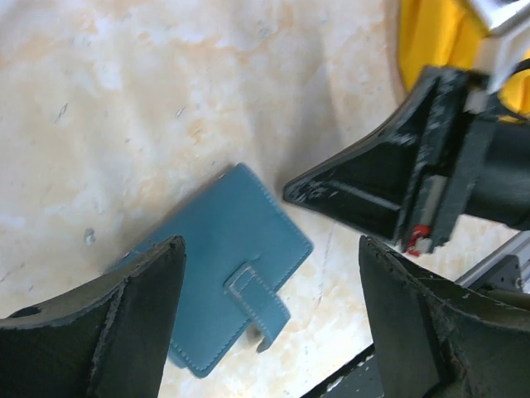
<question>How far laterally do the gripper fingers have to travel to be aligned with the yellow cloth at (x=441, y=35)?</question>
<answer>0.142 metres right.</answer>
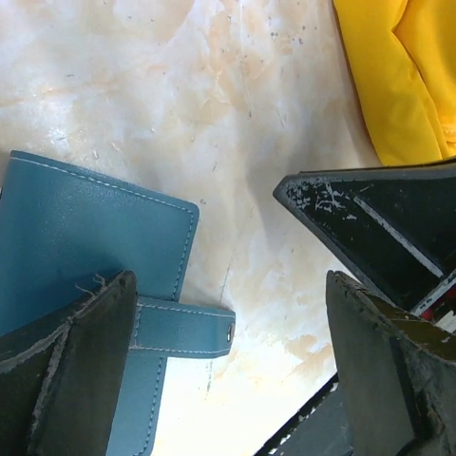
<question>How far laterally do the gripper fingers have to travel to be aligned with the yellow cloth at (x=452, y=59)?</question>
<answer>0.131 metres right.</answer>
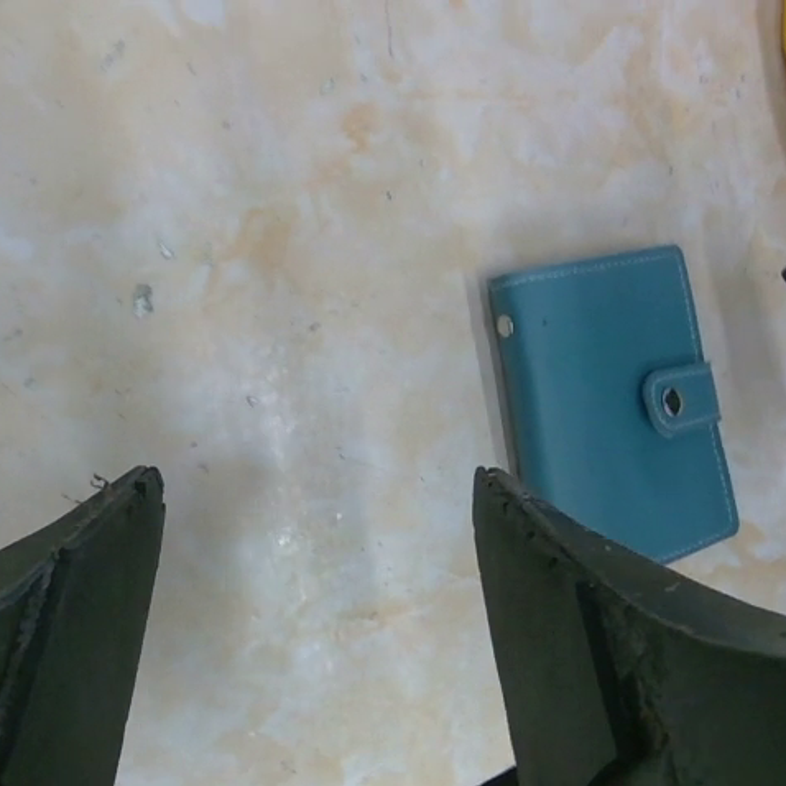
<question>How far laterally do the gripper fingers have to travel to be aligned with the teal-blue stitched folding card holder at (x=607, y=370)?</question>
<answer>0.094 metres right.</answer>
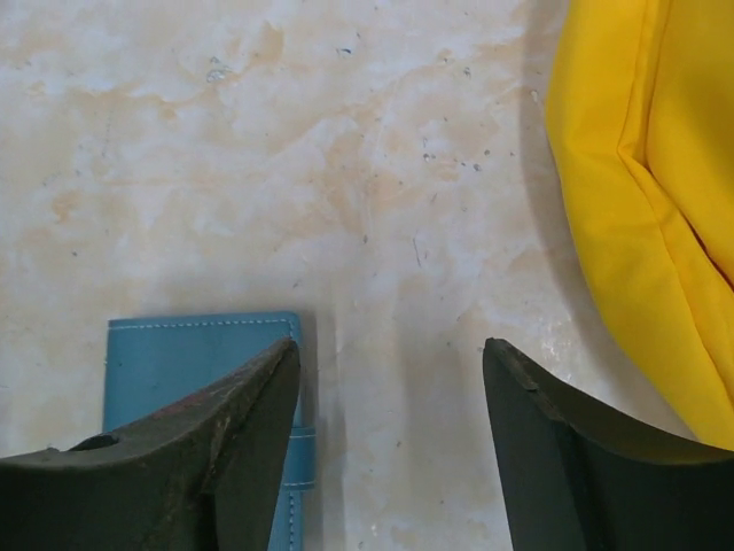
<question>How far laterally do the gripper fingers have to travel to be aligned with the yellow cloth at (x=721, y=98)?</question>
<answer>0.098 metres right.</answer>
